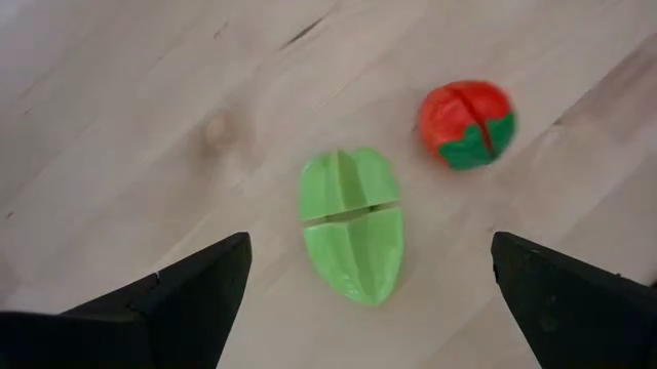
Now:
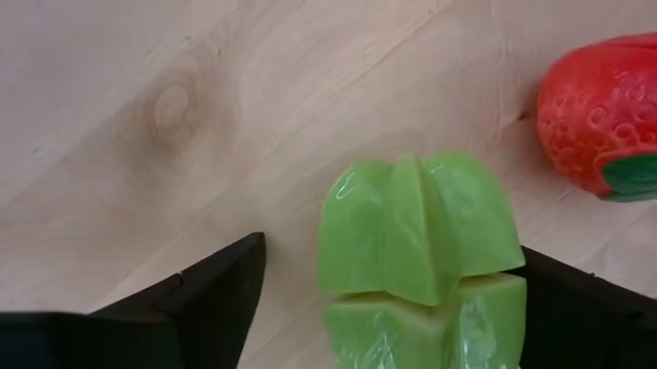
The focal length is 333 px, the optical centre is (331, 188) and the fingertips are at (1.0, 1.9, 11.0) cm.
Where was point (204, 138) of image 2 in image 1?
[236, 146]
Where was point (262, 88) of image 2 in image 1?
[267, 117]
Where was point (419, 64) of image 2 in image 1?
[356, 99]
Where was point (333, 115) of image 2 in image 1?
[307, 129]
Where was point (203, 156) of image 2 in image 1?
[236, 157]
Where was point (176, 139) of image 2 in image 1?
[219, 148]
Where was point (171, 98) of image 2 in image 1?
[215, 125]
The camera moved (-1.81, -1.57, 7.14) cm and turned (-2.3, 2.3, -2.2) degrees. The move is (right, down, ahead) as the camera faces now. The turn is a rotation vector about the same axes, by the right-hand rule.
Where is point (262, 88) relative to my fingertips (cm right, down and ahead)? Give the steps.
Same point in image 1: (267, 117)
Lens distortion: small, but there's too little parallax to triangulate reliably
Depth by eye ≈ 10.2 cm
Right of the camera = (x - centre x) · depth / focal length = (262 - 331) · 10.2 / 333 = -2.1 cm
Down from the camera = (y - centre y) · depth / focal length = (88 - 188) · 10.2 / 333 = -3.1 cm
Offset = (right, down, depth) - fingertips = (-2.1, -3.1, 10.2) - (1.0, 1.9, 11.0) = (-3.1, -5.0, -0.8) cm
Is that point where the fingertips would close? no
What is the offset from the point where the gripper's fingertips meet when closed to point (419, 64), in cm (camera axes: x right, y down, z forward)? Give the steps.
Same point in image 1: (356, 99)
Lens distortion: small
Without the rotation = (356, 99) rotated by (2.3, -2.3, 2.2) degrees = (346, 86)
Shift in x = 346 - 419 = -73 px
Pixels from centre = 346 - 331 = 15 px
Depth = (focal length · move right - pixels from centre · move ahead) / shift = (333 · (-1.81) - 15 · 7.14) / (-73) = (-602.73 - 107.1) / (-73) = -709.83 / (-73) = 9.7 cm
Right of the camera = (x - centre x) · depth / focal length = (419 - 331) · 9.7 / 333 = 2.6 cm
Down from the camera = (y - centre y) · depth / focal length = (64 - 188) · 9.7 / 333 = -3.6 cm
Offset = (right, down, depth) - fingertips = (2.6, -3.6, 9.7) - (1.0, 1.9, 11.0) = (1.6, -5.5, -1.3) cm
Is that point where the fingertips would close? no
